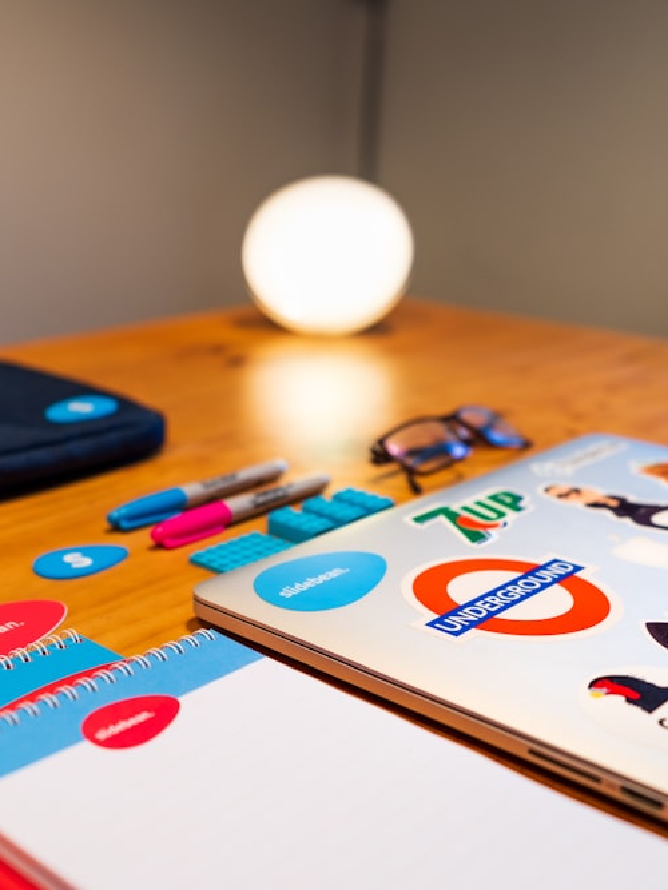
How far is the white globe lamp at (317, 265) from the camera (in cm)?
123.6
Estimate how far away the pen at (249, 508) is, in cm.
73.7
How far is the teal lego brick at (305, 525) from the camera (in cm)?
71.0
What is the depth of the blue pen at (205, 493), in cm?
76.1
